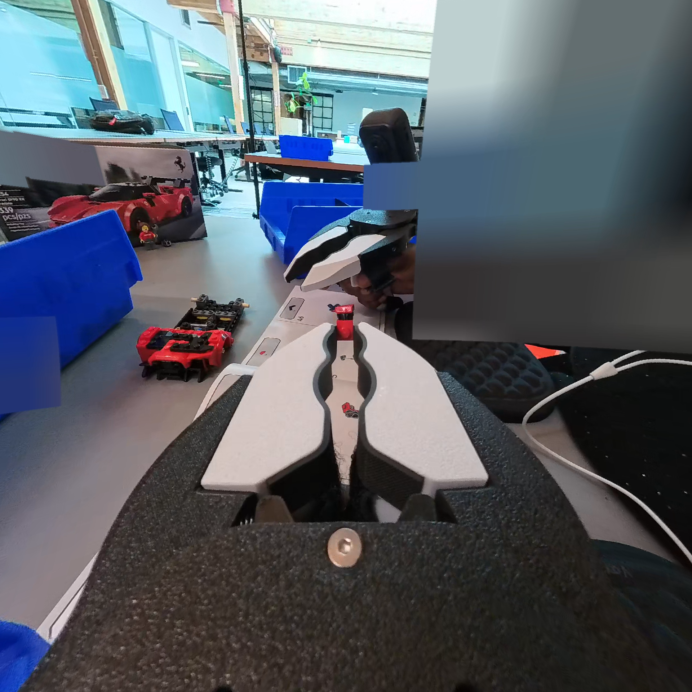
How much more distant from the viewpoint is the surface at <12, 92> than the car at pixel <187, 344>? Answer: ~327.8 centimetres.
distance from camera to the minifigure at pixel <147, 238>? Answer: ~48.1 centimetres.
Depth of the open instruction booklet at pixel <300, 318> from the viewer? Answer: ~33.8 centimetres.
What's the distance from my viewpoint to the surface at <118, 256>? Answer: ~27.8 centimetres.
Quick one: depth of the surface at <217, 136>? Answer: ~352.7 centimetres.
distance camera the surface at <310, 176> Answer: ~168.3 centimetres.
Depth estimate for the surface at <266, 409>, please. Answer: ~8.3 centimetres.
